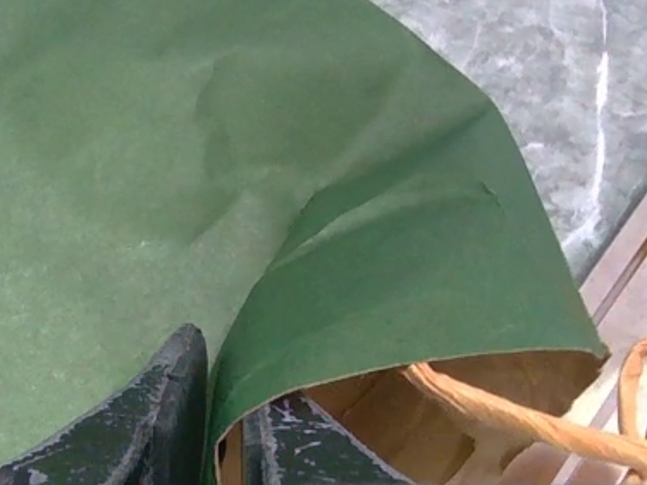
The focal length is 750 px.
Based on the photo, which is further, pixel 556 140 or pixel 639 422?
pixel 556 140

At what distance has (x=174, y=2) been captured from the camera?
0.278 meters

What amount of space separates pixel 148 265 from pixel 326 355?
15.0cm

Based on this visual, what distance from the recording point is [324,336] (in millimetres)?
116

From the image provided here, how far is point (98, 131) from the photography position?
26.1cm

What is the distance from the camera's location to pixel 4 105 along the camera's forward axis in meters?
0.258

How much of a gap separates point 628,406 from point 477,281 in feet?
0.771

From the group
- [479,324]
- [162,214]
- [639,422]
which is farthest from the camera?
[639,422]

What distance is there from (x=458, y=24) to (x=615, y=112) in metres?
0.088

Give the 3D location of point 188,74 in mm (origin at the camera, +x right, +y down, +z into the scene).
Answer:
(-50, -61, 269)

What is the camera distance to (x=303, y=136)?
0.261 meters

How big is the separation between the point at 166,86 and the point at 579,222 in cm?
20.1

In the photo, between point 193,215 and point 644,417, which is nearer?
point 193,215

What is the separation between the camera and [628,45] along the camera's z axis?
39.1cm

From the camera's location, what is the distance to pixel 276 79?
0.872ft

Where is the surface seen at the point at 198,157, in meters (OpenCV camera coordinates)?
(-0.045, -0.030, 0.262)

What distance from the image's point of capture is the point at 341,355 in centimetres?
11.3

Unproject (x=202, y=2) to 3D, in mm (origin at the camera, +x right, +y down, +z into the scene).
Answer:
(-46, -91, 279)

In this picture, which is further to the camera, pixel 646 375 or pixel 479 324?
pixel 646 375

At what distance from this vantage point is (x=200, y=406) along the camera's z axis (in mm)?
112

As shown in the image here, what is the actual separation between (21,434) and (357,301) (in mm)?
155

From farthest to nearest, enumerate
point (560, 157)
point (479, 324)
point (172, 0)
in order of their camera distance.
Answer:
point (560, 157), point (172, 0), point (479, 324)

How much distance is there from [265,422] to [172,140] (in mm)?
185
